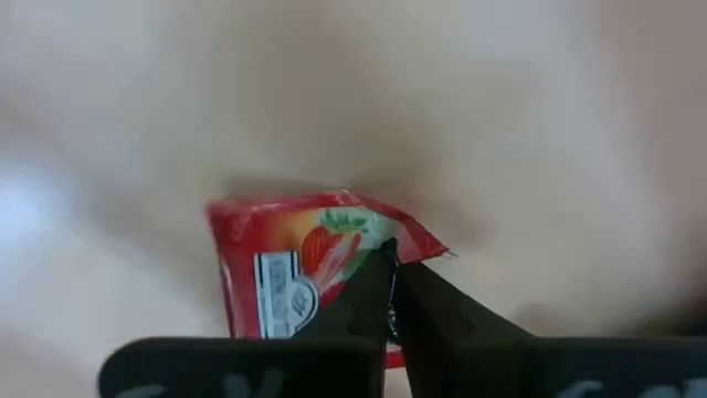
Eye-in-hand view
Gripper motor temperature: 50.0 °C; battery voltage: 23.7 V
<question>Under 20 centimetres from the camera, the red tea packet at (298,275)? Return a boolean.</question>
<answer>True</answer>
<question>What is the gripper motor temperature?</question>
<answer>50.0 °C</answer>
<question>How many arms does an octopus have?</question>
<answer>Eight arms</answer>
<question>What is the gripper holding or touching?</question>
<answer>The black gripper's jaws are at a small red packet and appear to be pinching it.</answer>
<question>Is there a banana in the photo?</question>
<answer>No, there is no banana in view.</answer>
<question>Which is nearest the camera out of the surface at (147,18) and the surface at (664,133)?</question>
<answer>The surface at (147,18)</answer>
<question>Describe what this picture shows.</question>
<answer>A black gripper is at a shiny red packet with a strawberry picture and a barcode label, over a blurry pale beige surface.</answer>
